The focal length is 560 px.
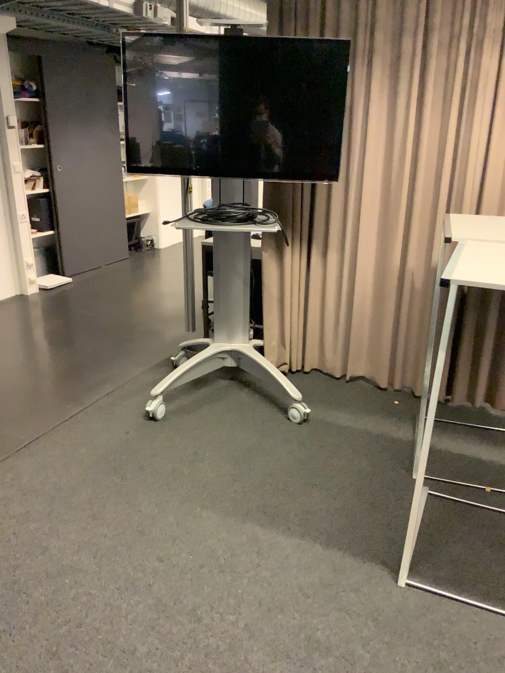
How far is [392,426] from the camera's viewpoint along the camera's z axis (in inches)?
116

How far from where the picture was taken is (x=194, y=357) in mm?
3170

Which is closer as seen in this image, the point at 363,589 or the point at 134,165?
the point at 363,589

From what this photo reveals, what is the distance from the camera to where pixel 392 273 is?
3.16 m

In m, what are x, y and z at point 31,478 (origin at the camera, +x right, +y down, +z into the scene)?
(-0.97, 0.66, 2.46)

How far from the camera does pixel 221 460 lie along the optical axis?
104 inches

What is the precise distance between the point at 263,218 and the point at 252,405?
40.9 inches

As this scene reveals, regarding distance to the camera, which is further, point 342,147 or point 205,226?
point 342,147

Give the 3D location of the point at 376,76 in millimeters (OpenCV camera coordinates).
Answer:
(646, -1310, 2902)

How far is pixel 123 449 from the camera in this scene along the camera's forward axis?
106 inches

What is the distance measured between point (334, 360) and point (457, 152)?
4.46 feet

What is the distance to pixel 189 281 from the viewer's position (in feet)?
11.3

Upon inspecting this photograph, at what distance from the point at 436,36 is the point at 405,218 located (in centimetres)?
88

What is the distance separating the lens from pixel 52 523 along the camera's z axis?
86.4 inches

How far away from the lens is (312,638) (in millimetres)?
1734

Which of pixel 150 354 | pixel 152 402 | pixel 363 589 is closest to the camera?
pixel 363 589

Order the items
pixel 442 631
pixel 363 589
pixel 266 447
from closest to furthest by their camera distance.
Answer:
pixel 442 631, pixel 363 589, pixel 266 447

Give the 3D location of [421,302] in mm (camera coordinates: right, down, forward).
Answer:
(954, -151, 3158)

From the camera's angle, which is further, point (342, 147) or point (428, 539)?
point (342, 147)

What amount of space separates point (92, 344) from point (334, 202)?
6.45 feet

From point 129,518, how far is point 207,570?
43 centimetres

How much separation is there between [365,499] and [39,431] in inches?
64.5

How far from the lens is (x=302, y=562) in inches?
79.6
